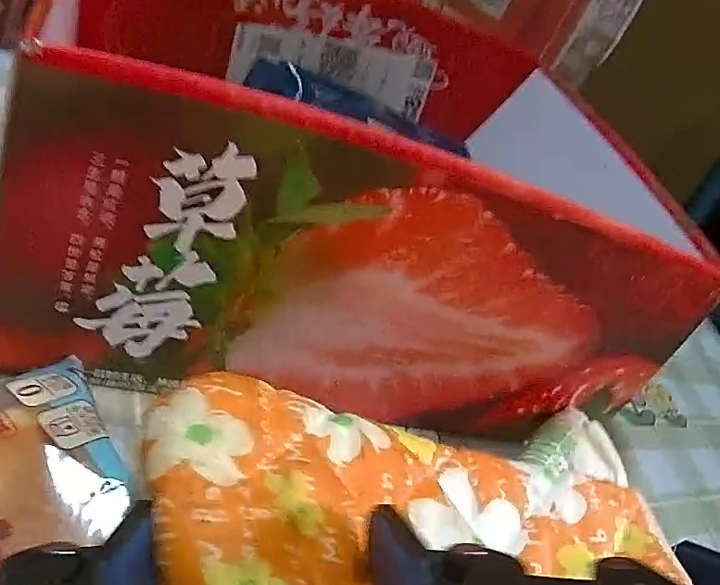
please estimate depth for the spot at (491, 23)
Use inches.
24.5in.
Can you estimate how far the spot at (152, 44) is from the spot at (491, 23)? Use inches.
14.5in.
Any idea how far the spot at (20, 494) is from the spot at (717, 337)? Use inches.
24.1in.
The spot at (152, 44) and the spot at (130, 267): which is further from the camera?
The spot at (152, 44).
